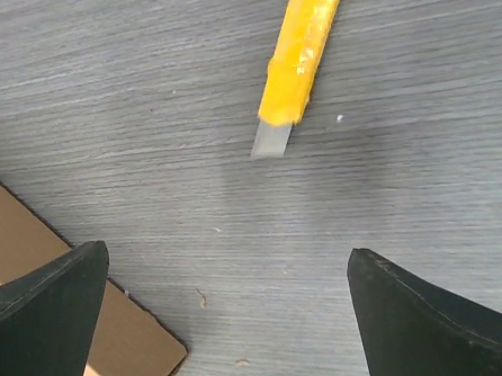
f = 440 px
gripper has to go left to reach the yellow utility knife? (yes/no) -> No
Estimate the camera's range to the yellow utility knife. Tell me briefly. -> Maybe 19.9 cm.
